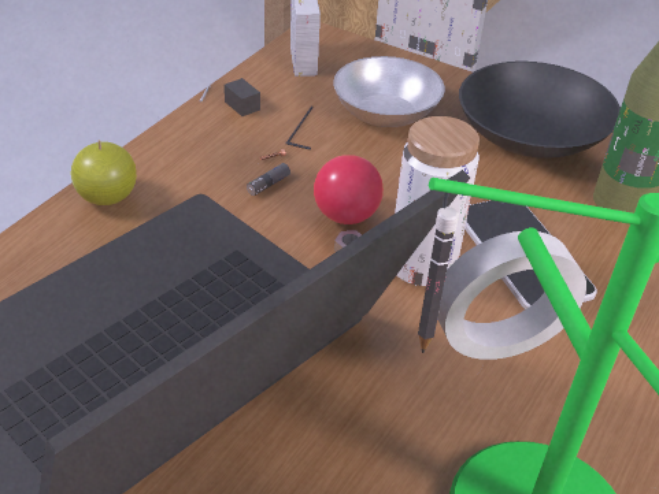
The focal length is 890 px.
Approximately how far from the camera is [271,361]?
2.087 feet

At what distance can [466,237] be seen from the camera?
0.86 m

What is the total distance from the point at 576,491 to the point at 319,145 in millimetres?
469

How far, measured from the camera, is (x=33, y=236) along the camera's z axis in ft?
2.73

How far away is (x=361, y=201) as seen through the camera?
82.8cm

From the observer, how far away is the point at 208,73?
251.2 centimetres

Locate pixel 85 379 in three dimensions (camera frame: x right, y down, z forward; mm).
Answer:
(-194, 106, 691)

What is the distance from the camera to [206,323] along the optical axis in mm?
744

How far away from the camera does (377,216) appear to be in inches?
34.67

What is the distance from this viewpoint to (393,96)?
1.04m

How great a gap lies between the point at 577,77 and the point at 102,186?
546 millimetres

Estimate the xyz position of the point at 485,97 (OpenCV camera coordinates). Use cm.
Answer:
(17.6, -16.9, 102.1)

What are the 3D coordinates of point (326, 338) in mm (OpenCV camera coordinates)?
(-2, 75, 726)

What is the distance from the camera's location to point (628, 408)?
719 millimetres
